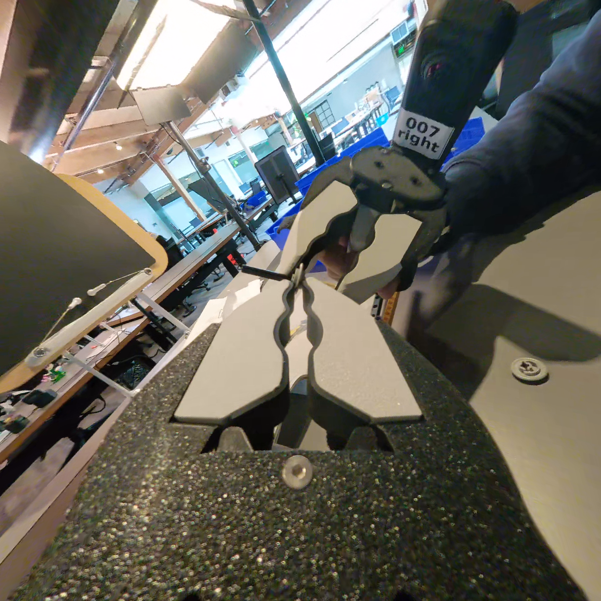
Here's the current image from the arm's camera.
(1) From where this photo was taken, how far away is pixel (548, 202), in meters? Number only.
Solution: 0.294
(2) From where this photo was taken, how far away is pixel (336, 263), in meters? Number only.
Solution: 0.222
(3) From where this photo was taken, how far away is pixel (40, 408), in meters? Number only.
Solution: 1.188
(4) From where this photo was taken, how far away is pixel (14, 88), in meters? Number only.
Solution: 2.460
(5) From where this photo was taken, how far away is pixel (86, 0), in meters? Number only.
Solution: 1.831
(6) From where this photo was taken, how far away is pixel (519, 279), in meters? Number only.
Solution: 0.240
